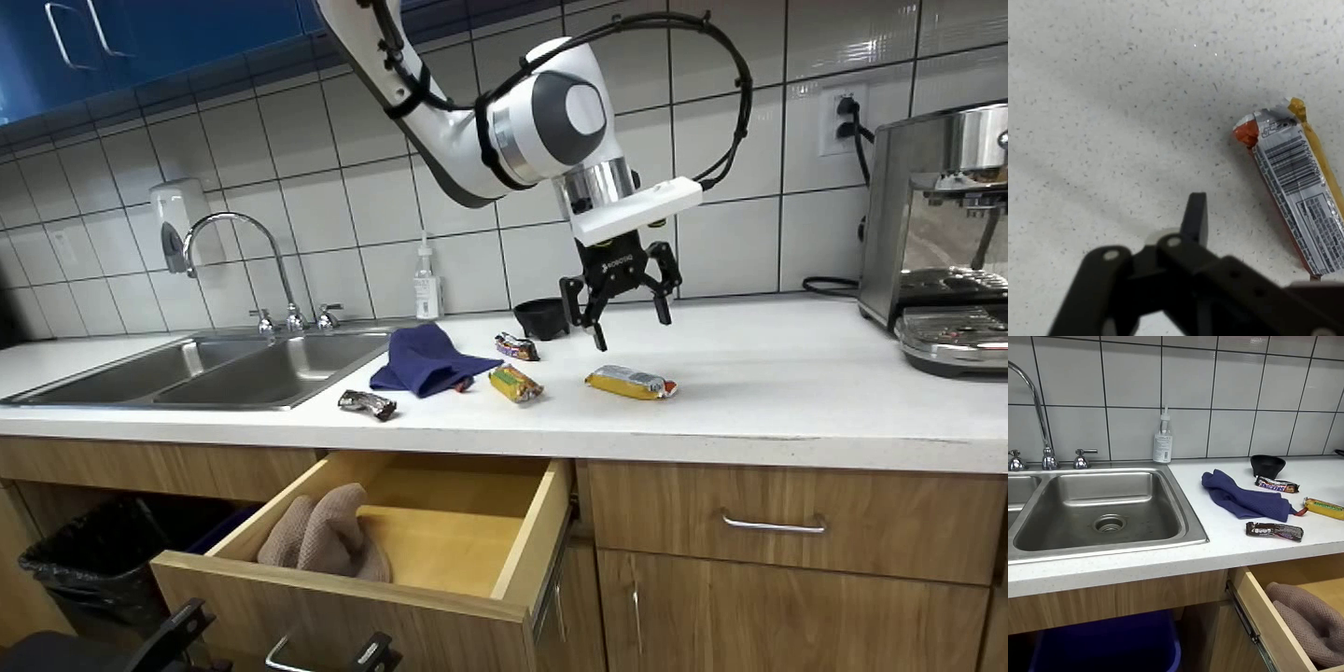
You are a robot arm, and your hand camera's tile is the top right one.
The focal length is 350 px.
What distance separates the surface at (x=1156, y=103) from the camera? 249 millimeters.
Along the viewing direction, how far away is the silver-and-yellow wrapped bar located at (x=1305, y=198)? 207 millimeters.
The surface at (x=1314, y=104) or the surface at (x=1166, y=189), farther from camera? The surface at (x=1166, y=189).
